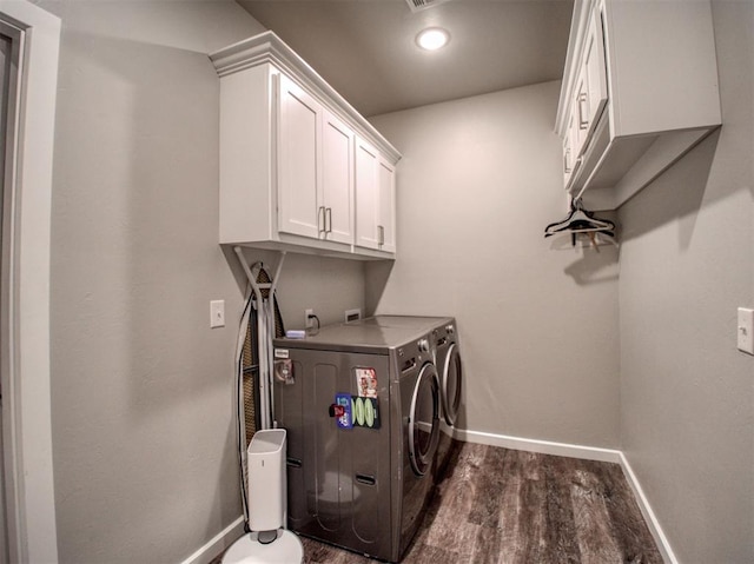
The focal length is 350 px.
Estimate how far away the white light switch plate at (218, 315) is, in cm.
159.2
